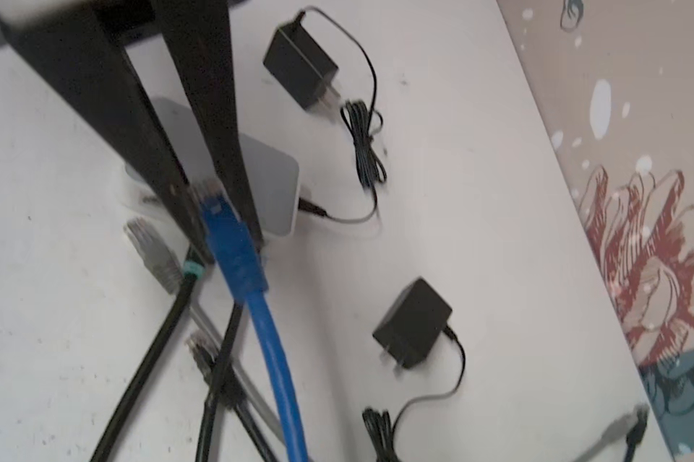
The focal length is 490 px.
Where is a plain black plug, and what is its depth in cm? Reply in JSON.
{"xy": [409, 329], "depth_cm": 32.2}
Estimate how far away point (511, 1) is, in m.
0.70
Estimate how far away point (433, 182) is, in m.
0.44
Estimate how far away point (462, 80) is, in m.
0.54
